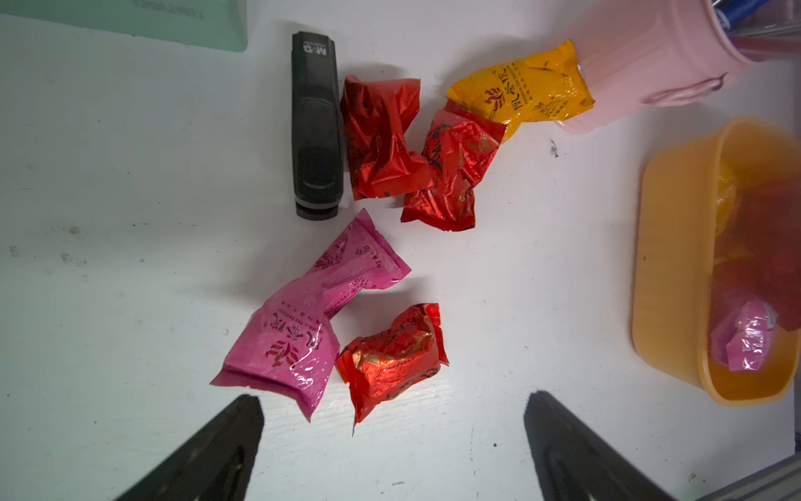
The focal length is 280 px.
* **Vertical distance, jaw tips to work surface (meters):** 0.120
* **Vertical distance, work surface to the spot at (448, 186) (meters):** 0.036
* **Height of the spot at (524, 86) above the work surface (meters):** 0.045
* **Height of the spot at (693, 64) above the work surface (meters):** 0.098
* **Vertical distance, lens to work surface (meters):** 0.210
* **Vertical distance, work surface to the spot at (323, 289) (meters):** 0.056
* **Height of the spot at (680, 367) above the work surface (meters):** 0.041
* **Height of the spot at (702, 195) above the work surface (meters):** 0.054
